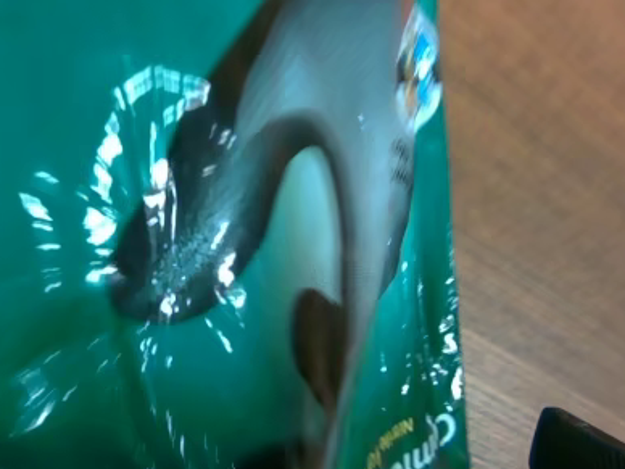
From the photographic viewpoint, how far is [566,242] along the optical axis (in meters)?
0.19

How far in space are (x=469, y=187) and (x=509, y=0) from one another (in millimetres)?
64

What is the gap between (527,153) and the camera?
18.1cm

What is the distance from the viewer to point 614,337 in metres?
0.20

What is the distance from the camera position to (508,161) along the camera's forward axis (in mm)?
179

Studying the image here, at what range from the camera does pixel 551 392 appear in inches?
7.43

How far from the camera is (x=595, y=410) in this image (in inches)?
7.73

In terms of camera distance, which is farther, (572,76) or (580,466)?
(572,76)

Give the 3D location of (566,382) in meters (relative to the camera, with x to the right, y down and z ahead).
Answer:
(0.090, 0.053, 0.191)

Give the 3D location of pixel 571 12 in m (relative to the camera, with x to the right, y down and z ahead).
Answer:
(0.089, -0.077, 0.187)

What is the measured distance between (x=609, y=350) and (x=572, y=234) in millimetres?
47

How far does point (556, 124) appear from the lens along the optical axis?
18.5 cm

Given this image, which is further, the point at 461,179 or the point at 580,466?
the point at 461,179

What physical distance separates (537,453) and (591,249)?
119 mm

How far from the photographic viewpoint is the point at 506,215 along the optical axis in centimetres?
17.9

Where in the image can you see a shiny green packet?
[173,242]

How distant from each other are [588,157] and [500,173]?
0.128 ft
